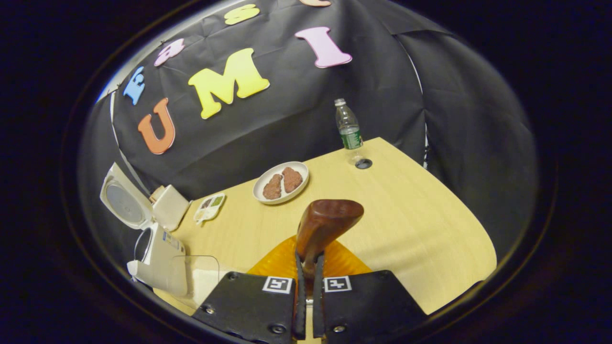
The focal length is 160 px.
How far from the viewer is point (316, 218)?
0.076m

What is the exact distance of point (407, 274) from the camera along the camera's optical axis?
0.150 meters

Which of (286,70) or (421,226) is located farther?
(286,70)

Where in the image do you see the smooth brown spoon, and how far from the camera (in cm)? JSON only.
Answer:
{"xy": [324, 224], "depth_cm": 7.5}

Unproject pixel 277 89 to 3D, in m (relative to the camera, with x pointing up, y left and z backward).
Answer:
(0.407, 0.121, -0.544)

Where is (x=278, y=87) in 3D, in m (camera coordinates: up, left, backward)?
(0.417, 0.117, -0.540)

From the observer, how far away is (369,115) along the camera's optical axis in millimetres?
621

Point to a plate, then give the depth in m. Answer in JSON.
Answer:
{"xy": [281, 184], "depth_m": 0.512}

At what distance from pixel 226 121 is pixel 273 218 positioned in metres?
0.527

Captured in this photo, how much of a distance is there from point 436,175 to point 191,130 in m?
1.432

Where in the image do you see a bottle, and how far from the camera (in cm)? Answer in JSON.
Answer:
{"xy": [348, 126], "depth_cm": 38.9}

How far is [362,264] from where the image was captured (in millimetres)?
86

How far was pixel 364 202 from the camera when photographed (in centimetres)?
32.6

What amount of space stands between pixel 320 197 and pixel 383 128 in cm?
53.4

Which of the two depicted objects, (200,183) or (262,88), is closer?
(262,88)

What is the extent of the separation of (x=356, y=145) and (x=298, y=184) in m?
0.216

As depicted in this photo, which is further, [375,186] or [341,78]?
[341,78]

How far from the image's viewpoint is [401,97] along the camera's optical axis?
0.563 m

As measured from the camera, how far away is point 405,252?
187 millimetres

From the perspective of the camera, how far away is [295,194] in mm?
429
